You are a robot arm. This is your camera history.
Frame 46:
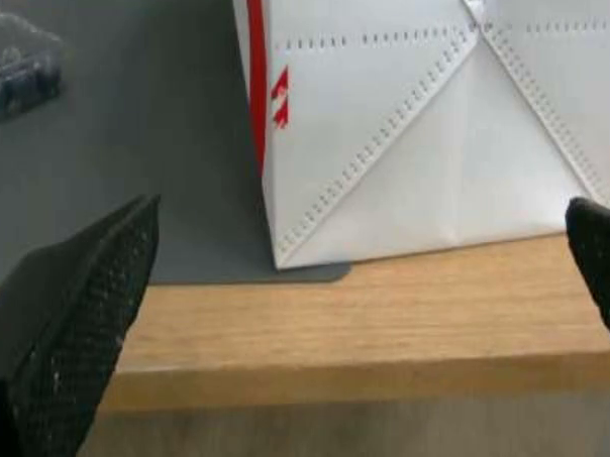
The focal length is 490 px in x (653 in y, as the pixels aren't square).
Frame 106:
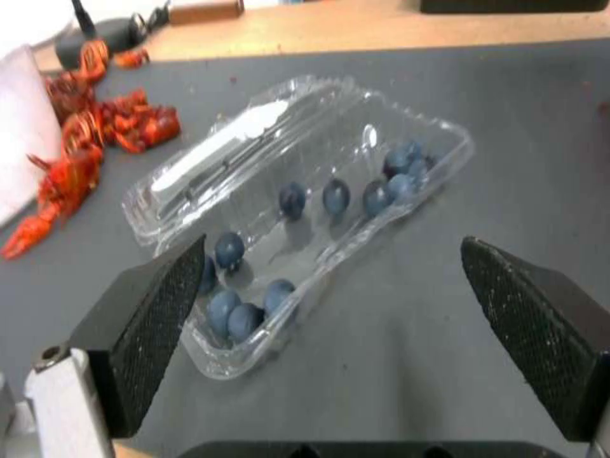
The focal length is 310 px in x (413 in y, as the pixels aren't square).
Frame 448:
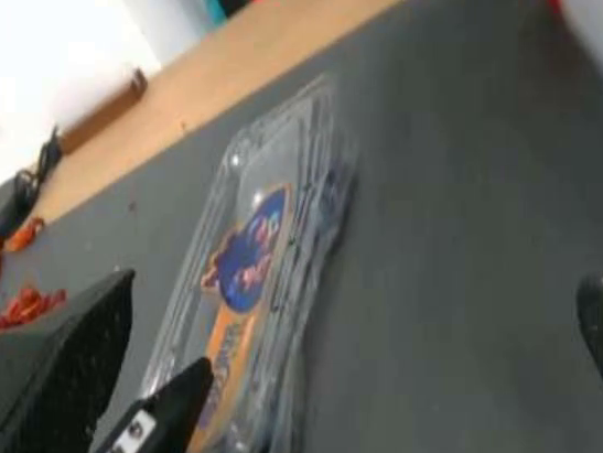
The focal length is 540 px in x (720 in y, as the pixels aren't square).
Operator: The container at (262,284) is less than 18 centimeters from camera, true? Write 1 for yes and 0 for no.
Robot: 0
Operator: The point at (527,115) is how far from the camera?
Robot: 30.3 centimeters
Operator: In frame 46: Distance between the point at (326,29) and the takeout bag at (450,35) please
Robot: 5.9 centimeters
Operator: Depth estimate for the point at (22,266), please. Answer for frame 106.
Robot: 23.6 centimeters
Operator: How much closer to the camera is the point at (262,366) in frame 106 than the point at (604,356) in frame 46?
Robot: 6.4 centimeters
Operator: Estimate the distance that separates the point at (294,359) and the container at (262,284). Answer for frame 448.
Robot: 3.7 centimeters
